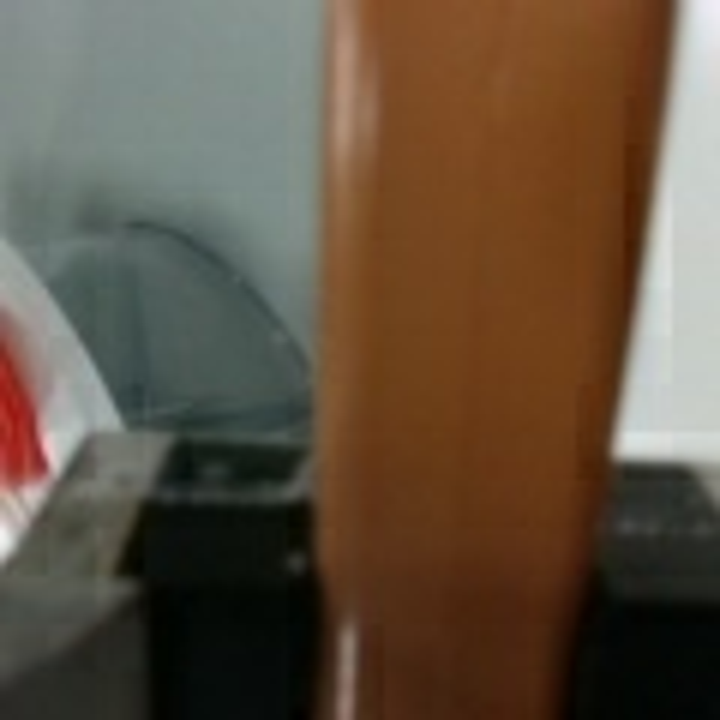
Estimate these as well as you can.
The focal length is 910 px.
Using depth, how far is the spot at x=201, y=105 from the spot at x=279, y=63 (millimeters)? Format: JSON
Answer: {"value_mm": 41}
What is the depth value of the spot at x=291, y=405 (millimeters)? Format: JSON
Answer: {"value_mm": 296}
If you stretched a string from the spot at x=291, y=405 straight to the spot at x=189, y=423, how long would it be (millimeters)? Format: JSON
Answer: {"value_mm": 34}
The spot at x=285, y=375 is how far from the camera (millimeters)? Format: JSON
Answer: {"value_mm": 301}
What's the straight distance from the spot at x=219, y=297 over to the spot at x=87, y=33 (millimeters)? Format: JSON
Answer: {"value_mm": 119}
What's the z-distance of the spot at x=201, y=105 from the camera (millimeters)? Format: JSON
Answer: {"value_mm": 316}
